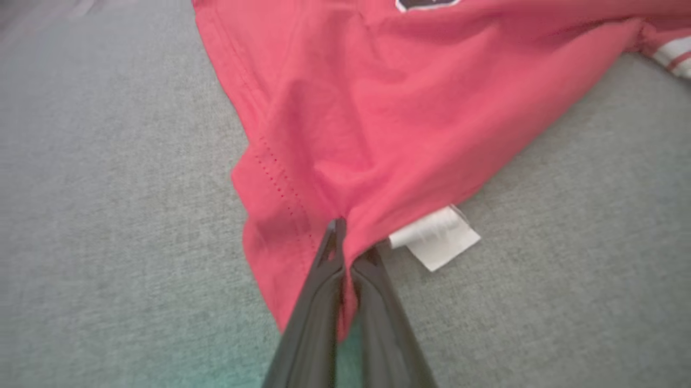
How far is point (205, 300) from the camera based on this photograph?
93mm

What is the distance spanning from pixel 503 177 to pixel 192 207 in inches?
5.23

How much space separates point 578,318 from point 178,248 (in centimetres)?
14.9

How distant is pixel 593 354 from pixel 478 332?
0.039 m

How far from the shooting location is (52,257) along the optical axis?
0.103m

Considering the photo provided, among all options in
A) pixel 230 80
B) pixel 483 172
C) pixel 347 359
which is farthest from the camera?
pixel 230 80

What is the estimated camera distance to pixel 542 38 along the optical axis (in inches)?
5.57

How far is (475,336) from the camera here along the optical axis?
3.41 inches

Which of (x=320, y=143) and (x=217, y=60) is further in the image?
(x=217, y=60)

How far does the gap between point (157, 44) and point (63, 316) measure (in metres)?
0.179

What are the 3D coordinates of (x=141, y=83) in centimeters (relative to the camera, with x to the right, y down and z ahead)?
(-12.3, -7.5, 15.4)

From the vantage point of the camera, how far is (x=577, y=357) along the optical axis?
0.083 m

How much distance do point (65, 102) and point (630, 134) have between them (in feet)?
1.027

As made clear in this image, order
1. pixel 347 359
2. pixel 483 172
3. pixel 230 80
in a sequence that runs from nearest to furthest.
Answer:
pixel 347 359, pixel 483 172, pixel 230 80

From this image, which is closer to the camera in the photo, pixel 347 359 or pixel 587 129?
pixel 347 359

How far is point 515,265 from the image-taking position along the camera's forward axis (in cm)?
9.6

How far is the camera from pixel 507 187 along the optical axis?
109 millimetres

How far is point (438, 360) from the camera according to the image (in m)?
0.084

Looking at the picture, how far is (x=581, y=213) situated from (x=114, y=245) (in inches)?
7.45

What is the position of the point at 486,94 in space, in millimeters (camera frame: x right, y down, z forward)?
(69, -56, 128)

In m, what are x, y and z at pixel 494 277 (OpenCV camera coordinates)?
(0.054, 0.026, 0.094)

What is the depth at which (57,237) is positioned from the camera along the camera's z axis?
0.350 ft
